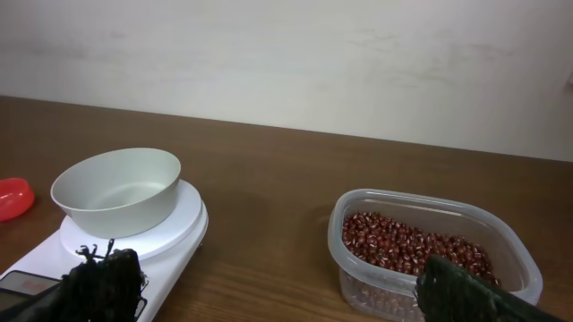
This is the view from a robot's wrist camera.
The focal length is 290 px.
> Tell me the distance between the camera and point (185, 279).
A: 29 cm B: 16 cm
A
> Distance, point (373, 227) to point (232, 148)?
A: 33 cm B: 19 cm
A
> Point (502, 95) vs point (373, 227): is the first one farther from the camera?
A: No B: Yes
B
> How much distance separates the camera from point (170, 162)?
A: 17 cm B: 34 cm C: 65 cm
B
> how far away is point (410, 76) from the camera in this shot
A: 25 cm B: 17 cm C: 37 cm D: 54 cm
D
> Say how much deeper point (41, 15) sits than point (232, 148).
A: 22 cm B: 11 cm
B
> How much is the distance from point (41, 15) to point (185, 279)?
A: 135 cm B: 74 cm
B
